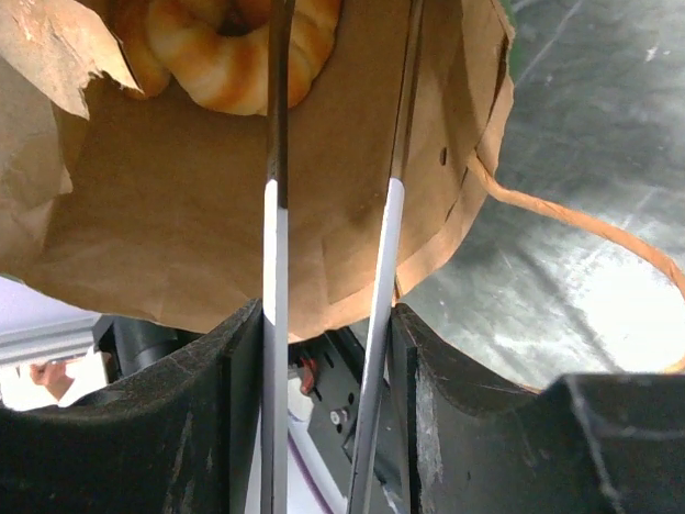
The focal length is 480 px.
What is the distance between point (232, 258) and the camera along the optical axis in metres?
0.229

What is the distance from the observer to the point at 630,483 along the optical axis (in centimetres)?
3.0

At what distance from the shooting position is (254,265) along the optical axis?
8.92 inches

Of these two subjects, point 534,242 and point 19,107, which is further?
point 534,242

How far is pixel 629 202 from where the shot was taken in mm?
169

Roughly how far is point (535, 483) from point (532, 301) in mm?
183

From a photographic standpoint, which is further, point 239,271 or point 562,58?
point 239,271

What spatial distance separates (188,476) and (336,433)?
30.4cm

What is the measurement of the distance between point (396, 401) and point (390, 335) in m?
0.019

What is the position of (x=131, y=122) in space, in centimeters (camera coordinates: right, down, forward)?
(-11.9, -7.6, 26.7)

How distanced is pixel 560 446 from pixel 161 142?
27.1cm

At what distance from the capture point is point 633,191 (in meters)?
0.168

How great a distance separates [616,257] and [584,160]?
39 millimetres

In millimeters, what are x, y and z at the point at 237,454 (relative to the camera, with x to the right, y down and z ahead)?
(-23, 44, 106)

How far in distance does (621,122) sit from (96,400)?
0.182 meters

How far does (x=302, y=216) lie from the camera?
0.778 ft

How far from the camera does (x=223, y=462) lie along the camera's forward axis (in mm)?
94

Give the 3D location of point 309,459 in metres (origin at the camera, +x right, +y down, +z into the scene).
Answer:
(-0.029, 0.178, 0.419)

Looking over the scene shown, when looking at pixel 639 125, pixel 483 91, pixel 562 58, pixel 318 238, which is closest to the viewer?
pixel 483 91

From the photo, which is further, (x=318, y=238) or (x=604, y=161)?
(x=318, y=238)

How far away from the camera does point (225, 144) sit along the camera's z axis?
275mm

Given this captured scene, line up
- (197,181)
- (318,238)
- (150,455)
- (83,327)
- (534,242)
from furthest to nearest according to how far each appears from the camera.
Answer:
(83,327)
(197,181)
(318,238)
(534,242)
(150,455)

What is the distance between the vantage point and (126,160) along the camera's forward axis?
9.94 inches
